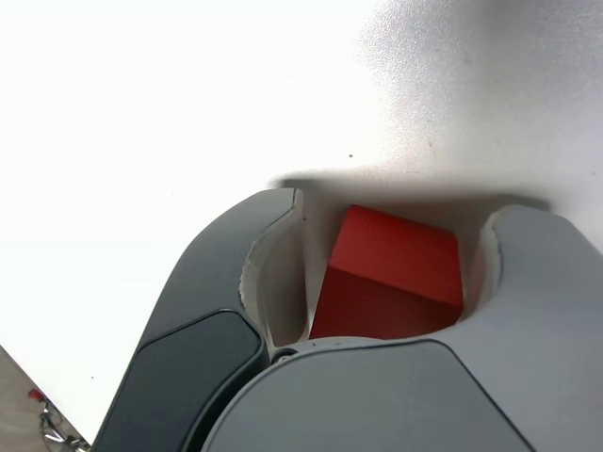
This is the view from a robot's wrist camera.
Input: how far point 538,80 from point 334,163
Use inches.
Output: 2.6
Input: Which object lies further away from the lens, point 538,80 or point 258,149?
Output: point 258,149
Input: What depth would a depth sensor at the camera report for point 413,52? Use inches.
Output: 4.3
Input: Do you think point 399,97 or point 153,220 is closer to the camera?
Output: point 399,97
Input: What's the z-distance of point 301,90 from the camera? Use inches.
Output: 4.9
Input: What's the camera depth reading for point 334,163? Use inches.
Output: 5.3
